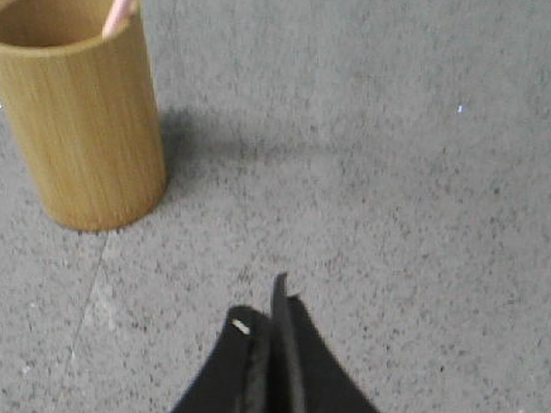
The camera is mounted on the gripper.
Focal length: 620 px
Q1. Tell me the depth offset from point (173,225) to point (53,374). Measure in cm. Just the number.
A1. -6.4

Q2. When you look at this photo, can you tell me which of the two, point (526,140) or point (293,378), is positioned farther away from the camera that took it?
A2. point (526,140)

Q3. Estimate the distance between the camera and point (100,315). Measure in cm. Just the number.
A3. 33.6

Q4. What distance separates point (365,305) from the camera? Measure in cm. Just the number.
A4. 34.0

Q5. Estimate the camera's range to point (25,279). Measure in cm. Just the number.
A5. 35.1

